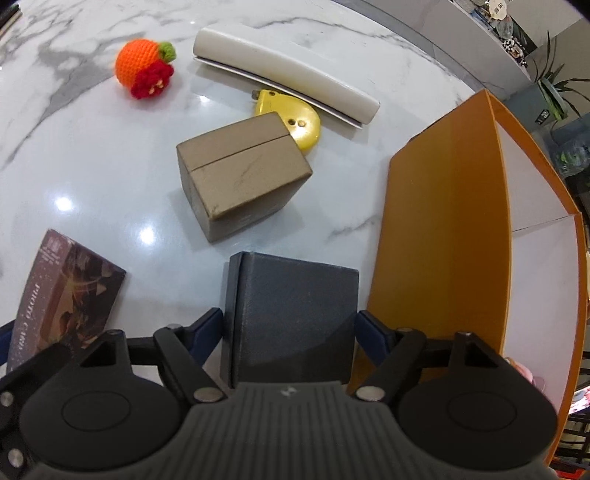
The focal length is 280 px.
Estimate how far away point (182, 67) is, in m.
0.184
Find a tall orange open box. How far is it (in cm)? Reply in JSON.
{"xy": [443, 221], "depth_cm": 14.7}
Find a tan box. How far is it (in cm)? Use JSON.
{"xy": [243, 173], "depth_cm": 12.8}
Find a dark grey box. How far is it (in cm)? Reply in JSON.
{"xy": [295, 295], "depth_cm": 12.4}
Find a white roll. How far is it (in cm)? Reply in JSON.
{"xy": [284, 69], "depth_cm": 19.1}
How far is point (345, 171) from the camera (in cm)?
21.3
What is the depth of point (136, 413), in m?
0.046
